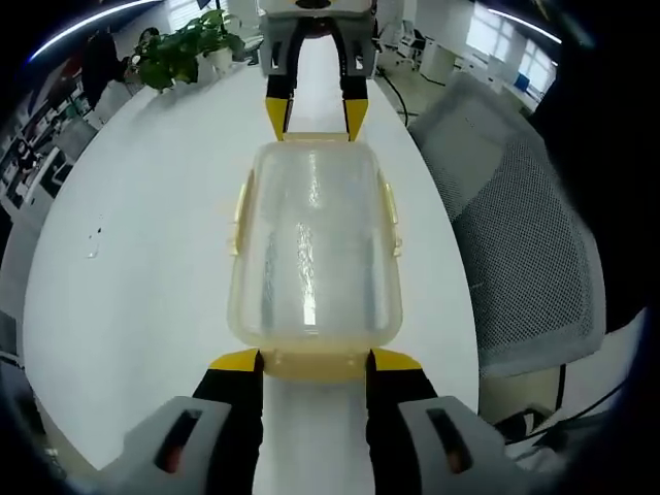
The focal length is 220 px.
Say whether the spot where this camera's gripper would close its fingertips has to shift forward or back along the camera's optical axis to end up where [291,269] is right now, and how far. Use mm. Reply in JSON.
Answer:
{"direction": "forward", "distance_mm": 61}

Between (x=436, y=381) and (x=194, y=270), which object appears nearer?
(x=436, y=381)

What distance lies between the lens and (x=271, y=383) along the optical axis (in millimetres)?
174

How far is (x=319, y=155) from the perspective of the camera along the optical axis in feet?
0.69

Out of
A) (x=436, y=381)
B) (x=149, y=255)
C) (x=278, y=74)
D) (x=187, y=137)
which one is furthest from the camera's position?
(x=187, y=137)

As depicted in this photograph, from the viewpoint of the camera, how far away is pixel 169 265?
22.2cm

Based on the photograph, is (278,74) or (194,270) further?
(194,270)

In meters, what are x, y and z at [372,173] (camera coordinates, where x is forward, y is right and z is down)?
(0.215, 0.049, -0.078)

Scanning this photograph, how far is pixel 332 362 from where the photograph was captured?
110 mm

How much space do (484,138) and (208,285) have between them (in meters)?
0.42

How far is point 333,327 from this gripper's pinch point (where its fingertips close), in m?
0.04

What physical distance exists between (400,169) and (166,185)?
1.240ft

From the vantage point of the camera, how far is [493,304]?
0.676 feet

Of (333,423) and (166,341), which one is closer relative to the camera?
(333,423)

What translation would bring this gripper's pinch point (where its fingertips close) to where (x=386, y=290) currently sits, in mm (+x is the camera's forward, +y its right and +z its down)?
(56, 55, -15)

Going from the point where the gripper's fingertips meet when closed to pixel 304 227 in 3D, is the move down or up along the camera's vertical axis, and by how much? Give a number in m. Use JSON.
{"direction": "up", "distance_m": 0.070}

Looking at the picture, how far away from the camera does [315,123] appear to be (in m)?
0.35

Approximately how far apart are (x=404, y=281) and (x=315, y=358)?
0.15 meters

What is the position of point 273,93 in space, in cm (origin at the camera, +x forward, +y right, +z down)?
(15.5, -4.6, -13.8)

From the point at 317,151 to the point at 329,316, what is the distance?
0.16 metres

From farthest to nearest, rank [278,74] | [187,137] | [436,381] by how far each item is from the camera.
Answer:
1. [187,137]
2. [436,381]
3. [278,74]

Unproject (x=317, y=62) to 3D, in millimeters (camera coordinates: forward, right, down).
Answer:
(543, -28, -635)

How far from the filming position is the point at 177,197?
269mm

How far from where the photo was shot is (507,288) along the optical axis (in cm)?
19.3

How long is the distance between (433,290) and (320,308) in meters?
0.13

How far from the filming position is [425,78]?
7.544ft

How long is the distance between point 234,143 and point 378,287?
12.74 inches
